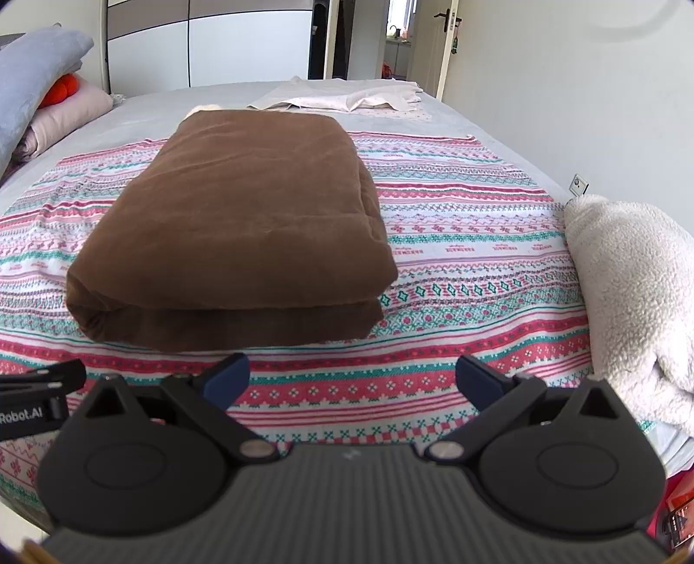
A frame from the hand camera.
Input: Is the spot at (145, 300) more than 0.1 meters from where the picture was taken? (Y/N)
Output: Y
